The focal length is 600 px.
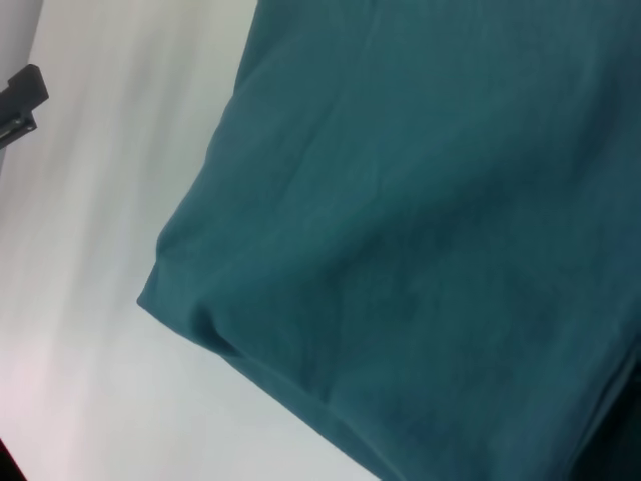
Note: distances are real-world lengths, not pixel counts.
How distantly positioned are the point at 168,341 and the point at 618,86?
11.59 inches

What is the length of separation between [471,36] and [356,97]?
65mm

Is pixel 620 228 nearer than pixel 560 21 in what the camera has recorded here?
Yes

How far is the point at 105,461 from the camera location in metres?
0.425

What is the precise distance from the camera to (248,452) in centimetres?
32.3

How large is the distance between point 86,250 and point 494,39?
36.6 centimetres

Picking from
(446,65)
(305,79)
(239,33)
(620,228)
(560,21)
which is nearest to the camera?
(620,228)

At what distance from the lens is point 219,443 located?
341mm

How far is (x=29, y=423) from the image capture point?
52.3cm

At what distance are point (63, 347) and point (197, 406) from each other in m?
0.193

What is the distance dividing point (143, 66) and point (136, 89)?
1.8 cm

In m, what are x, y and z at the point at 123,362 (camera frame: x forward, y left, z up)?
(0.426, 0.141, -0.083)

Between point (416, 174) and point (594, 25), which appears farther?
point (416, 174)

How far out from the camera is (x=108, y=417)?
0.431 metres

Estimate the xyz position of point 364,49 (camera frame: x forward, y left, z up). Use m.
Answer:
(0.300, -0.019, 0.095)

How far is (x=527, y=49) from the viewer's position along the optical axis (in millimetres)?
238

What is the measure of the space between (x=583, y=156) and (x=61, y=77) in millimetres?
514

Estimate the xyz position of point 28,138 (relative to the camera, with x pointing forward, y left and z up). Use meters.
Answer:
(0.619, 0.300, 0.105)

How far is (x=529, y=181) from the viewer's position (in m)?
0.229

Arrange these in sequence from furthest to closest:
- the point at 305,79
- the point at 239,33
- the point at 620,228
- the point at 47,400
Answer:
the point at 47,400, the point at 239,33, the point at 305,79, the point at 620,228

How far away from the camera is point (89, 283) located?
1.572 feet

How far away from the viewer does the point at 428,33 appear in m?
0.274

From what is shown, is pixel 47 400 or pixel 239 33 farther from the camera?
pixel 47 400
